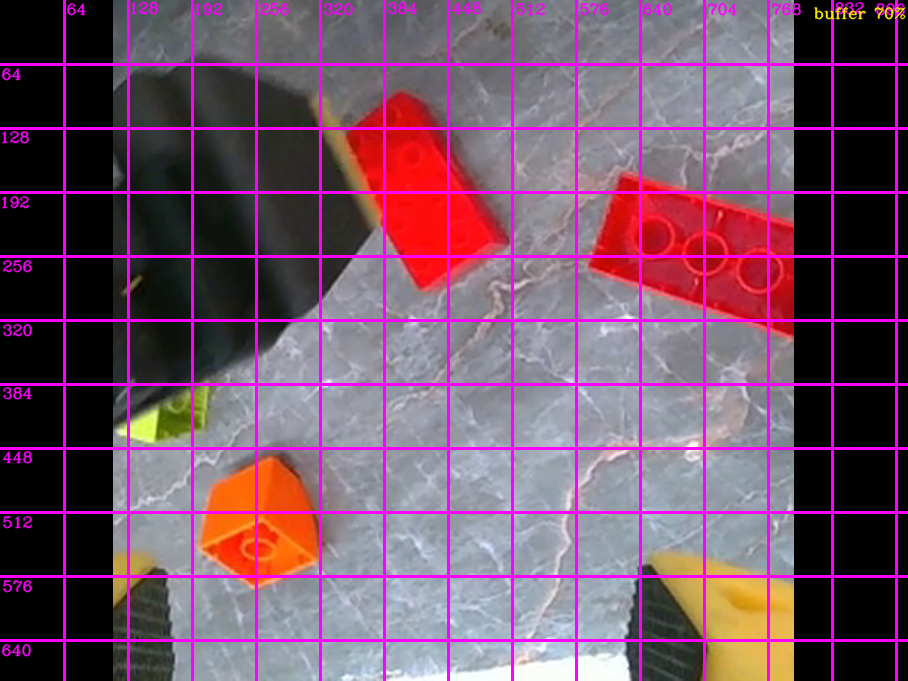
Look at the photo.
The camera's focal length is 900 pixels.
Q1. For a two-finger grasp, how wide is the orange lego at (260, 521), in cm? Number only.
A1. 4.3

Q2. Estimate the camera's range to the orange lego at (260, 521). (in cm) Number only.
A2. 31.7

